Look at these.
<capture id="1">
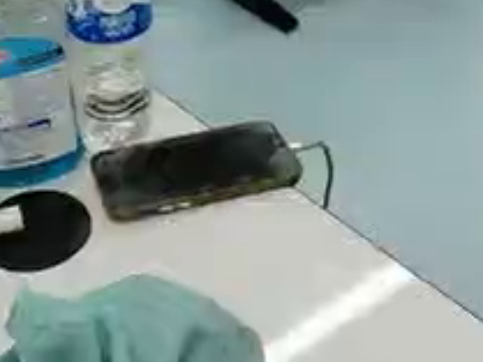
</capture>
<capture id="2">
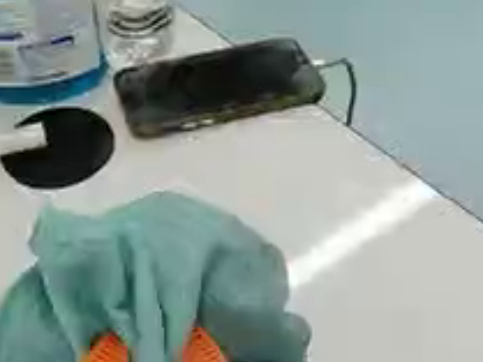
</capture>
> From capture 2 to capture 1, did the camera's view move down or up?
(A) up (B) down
A
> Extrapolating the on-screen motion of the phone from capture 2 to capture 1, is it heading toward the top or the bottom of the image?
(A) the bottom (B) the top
A
